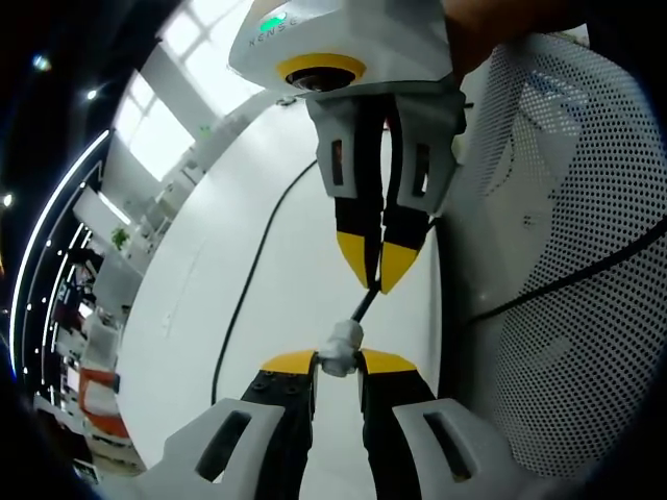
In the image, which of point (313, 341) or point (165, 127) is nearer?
point (313, 341)

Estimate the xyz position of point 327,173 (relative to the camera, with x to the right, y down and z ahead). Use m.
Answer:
(-0.004, -0.045, 0.122)

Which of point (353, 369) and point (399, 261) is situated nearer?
point (353, 369)

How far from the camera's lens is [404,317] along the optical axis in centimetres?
19.7

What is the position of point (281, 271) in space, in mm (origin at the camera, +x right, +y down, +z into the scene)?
(-75, 28, 308)

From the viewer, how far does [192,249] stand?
1.734 feet

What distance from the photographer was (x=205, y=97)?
1.77m

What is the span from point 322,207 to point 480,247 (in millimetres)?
240

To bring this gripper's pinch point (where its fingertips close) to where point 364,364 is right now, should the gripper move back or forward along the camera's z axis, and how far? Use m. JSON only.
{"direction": "back", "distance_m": 0.025}

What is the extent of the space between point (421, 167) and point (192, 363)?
1.377 feet

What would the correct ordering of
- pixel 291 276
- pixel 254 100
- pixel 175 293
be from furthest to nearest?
pixel 254 100 > pixel 175 293 > pixel 291 276

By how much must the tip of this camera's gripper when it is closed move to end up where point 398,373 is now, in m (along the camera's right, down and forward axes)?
(0.023, -0.008, -0.036)

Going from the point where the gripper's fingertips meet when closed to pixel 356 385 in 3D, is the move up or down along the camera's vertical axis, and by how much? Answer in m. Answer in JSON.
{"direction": "down", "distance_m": 0.067}

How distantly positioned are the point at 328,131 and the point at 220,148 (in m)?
1.66

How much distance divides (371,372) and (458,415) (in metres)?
0.04

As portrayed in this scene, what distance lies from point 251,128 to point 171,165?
8.285 ft

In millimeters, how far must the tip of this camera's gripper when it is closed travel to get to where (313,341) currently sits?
119

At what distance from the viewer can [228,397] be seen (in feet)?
0.73

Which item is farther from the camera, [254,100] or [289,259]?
[254,100]

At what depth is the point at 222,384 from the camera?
23.9cm

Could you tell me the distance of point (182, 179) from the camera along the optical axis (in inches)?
98.14

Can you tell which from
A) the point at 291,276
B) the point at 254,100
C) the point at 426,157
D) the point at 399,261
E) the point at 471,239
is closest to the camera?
the point at 426,157

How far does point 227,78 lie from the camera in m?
1.70

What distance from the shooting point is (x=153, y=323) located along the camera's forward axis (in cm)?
43.9

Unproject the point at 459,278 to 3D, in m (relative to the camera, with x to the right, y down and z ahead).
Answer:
(0.122, 0.026, 0.192)

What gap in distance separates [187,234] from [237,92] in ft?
7.37

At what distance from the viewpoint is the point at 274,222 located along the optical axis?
38.9 centimetres
